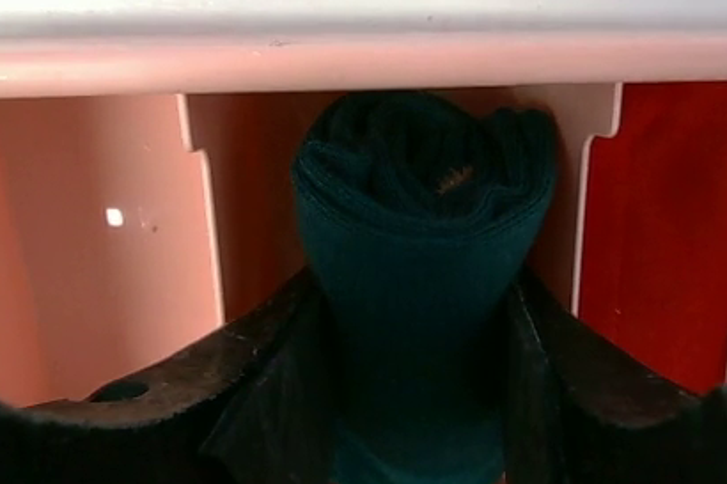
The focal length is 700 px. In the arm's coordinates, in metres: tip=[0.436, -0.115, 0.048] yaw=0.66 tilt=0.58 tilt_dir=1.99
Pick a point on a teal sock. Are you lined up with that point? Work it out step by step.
Teal sock: pixel (424, 197)
Where the gripper would land: (420, 263)
Error right in the image ~ -0.002 m
Error up in the image ~ 0.025 m
Image right, in the arm's axes = (cos(yaw), sin(yaw)) = (cos(0.66), sin(0.66)) = (0.790, 0.613)
Image up, in the arm's axes = (-sin(yaw), cos(yaw)) = (-0.613, 0.790)
Move = error right * image right + error up * image up = -0.002 * (0.790, 0.613) + 0.025 * (-0.613, 0.790) = (-0.017, 0.019) m
Goal = tip + move = (0.436, -0.115) + (-0.017, 0.019) = (0.419, -0.096) m
Length of the move = sqrt((-0.017)**2 + 0.019**2) = 0.025 m
Lined up (within 0.02 m)? 0.025 >= 0.02, so no
